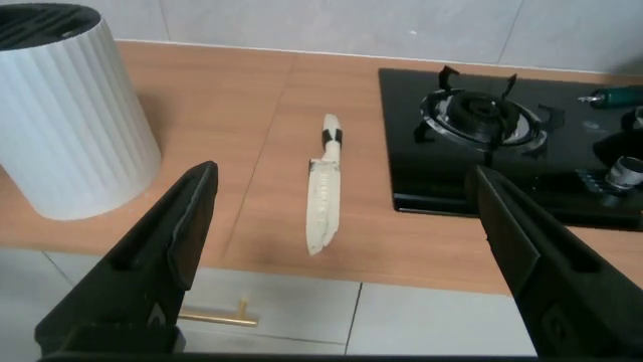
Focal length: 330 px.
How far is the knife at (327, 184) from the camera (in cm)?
42.6
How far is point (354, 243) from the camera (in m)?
0.379
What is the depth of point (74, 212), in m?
0.377
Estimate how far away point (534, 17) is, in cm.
72.8
